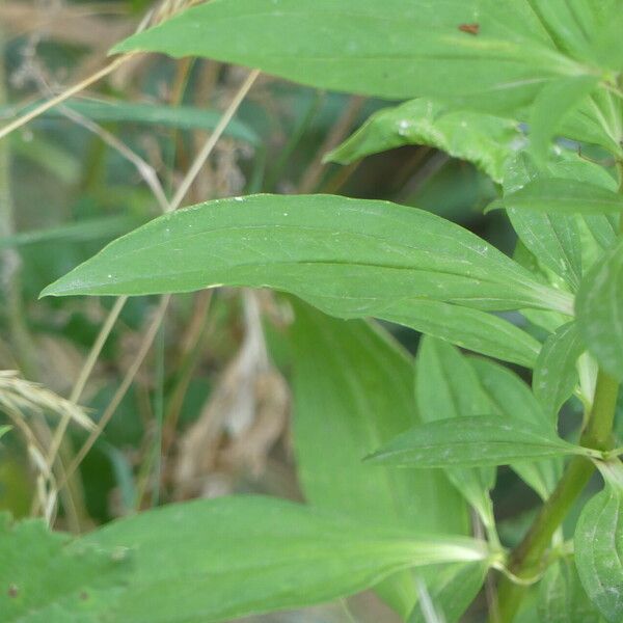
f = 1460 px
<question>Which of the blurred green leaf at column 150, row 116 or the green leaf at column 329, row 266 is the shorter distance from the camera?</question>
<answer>It looks like the green leaf is nearer.</answer>
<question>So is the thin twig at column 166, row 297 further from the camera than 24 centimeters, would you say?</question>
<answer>Yep</answer>
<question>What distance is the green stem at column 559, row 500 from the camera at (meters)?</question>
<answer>It's about 0.279 meters away.</answer>
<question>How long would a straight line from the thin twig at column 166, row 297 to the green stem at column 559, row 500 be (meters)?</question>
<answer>roughly 0.122 meters</answer>
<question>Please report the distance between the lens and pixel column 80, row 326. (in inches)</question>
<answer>17.3 inches or so.</answer>
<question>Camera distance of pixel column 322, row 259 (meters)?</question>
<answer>That's 0.252 meters.</answer>
